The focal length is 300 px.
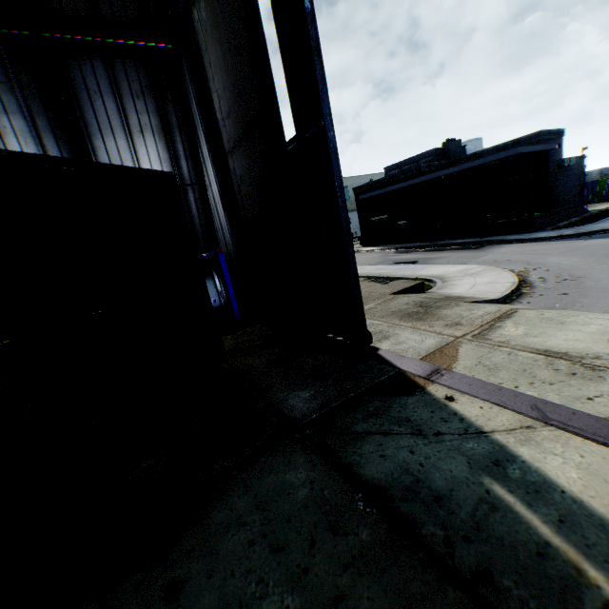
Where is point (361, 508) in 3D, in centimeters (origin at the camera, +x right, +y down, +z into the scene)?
(63, 228, 339)

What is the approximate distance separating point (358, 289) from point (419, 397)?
8.90 ft

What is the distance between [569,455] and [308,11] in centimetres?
805

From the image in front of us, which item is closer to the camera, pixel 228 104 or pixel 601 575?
pixel 601 575

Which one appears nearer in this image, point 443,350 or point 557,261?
point 443,350

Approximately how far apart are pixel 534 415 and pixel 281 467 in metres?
3.53

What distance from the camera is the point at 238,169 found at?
10.1 m

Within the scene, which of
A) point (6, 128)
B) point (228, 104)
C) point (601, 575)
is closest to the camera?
point (601, 575)

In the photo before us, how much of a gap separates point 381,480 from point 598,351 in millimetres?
4727

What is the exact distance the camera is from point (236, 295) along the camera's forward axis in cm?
1466

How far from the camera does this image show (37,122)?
10.6 meters

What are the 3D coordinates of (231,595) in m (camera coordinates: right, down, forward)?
(-0.67, 2.69, 2.82)

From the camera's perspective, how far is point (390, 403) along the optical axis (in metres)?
5.13

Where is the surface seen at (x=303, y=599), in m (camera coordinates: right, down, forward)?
(-0.01, 2.59, 2.67)

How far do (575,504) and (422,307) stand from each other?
22.7 feet

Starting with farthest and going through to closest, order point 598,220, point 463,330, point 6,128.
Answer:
point 598,220, point 6,128, point 463,330

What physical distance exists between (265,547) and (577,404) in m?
4.47

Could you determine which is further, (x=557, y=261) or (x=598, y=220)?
(x=598, y=220)

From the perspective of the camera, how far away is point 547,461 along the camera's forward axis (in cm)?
349

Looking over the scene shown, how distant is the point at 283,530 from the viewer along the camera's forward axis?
3334 millimetres

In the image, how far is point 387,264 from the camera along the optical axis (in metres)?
23.2

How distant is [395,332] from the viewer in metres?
8.08

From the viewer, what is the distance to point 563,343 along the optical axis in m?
5.86
